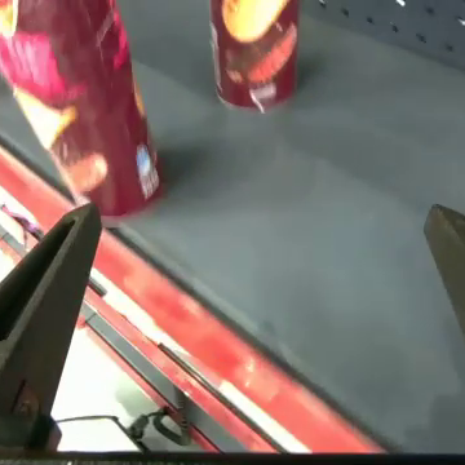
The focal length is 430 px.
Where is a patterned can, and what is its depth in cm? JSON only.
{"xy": [253, 31], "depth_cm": 28.5}
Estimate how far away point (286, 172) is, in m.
0.300
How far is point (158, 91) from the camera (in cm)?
36.5
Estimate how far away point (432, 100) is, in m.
0.333
